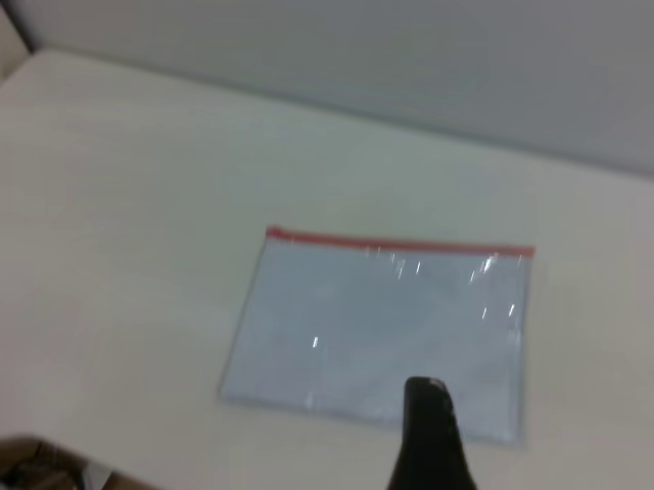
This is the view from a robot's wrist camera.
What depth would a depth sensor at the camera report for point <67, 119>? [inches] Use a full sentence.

The photo places point <67, 119> at a depth of 37.6 in.

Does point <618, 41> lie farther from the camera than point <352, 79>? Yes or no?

no

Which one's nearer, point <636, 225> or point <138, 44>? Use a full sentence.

Looking at point <636, 225> and point <138, 44>, what sits nearer the lens is point <636, 225>.

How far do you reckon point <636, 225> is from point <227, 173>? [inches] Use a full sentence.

A string stretched from point <636, 225> to point <227, 173> would measure 20.5 in.

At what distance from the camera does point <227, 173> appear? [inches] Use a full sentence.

Point <227, 173> lies at roughly 33.8 in from the camera.

